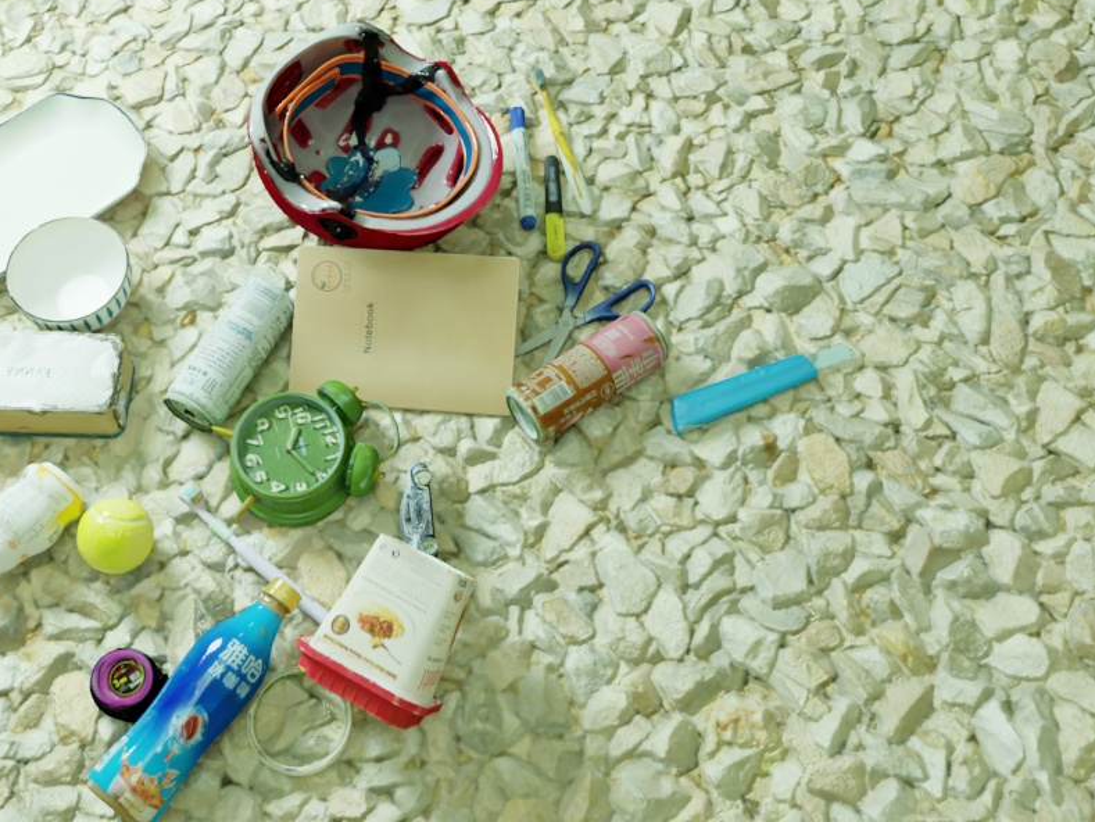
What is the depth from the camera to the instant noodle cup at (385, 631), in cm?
101.1
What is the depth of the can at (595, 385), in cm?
115.2
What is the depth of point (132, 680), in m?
1.03
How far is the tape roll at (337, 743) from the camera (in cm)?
103.9
